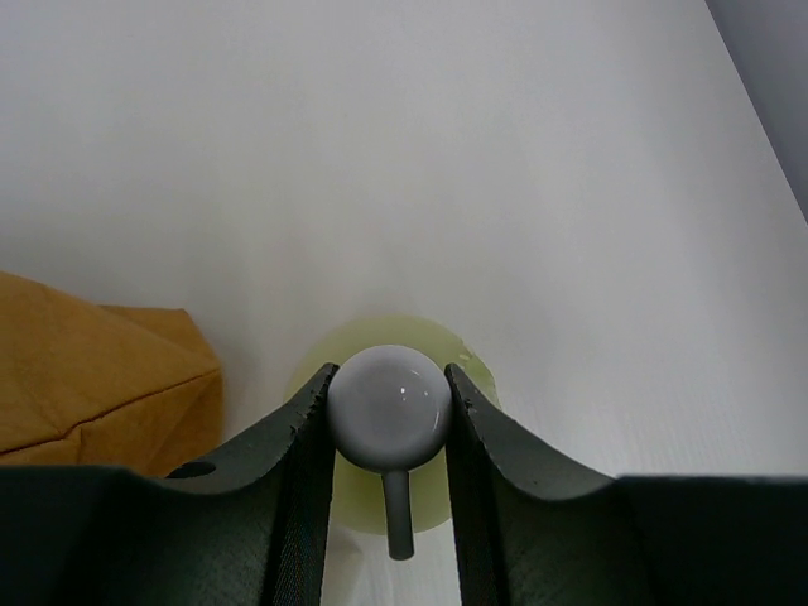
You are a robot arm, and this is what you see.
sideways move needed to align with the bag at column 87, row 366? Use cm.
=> left by 11.2
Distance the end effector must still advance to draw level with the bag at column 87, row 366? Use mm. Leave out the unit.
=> 19
